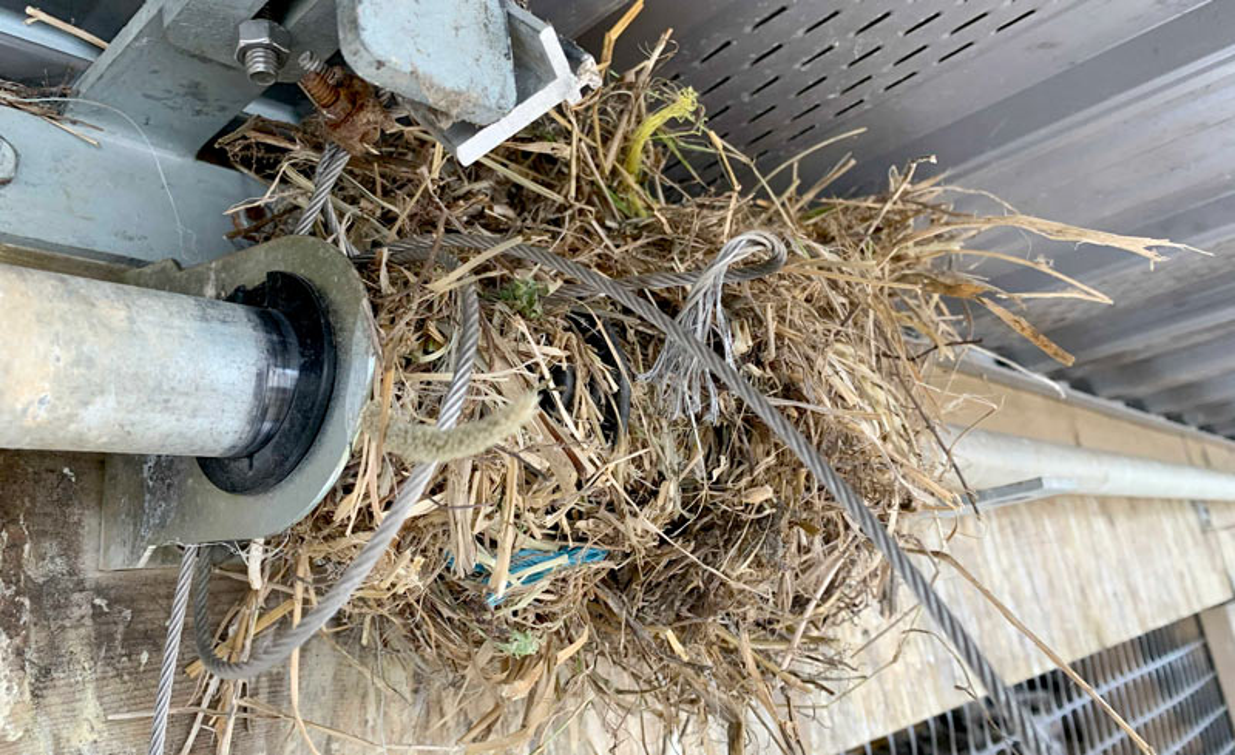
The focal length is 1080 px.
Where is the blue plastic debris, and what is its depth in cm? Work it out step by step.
Pixel: (533, 561)
Edge pixels: (446, 567), (607, 551)
Apparent size = sqrt((607 - 446)**2 + (567 - 551)**2) = 162 px
Physical size ~ 4.8 cm
Depth = focal length * physical size / apparent size = 1080 * 4.8 / 162 = 32.0 cm
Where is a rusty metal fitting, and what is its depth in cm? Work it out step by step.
Pixel: (343, 104)
Edge pixels: (303, 54), (374, 141)
Apparent size = sqrt((374 - 303)**2 + (141 - 54)**2) = 112 px
Physical size ~ 3.0 cm
Depth = focal length * physical size / apparent size = 1080 * 3.0 / 112 = 28.9 cm
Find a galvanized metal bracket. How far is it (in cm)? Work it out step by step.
Pixel: (178, 480)
Edge pixels: (141, 567), (341, 255)
Apparent size = sqrt((341 - 141)**2 + (567 - 255)**2) = 371 px
Physical size ~ 9.8 cm
Depth = focal length * physical size / apparent size = 1080 * 9.8 / 371 = 28.5 cm
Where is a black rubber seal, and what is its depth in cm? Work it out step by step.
Pixel: (304, 394)
Edge pixels: (261, 491), (307, 281)
Apparent size = sqrt((307 - 261)**2 + (491 - 281)**2) = 215 px
Physical size ~ 5.5 cm
Depth = focal length * physical size / apparent size = 1080 * 5.5 / 215 = 27.6 cm
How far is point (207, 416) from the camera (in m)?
0.259
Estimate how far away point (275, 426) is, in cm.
27.2
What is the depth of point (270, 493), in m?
0.270
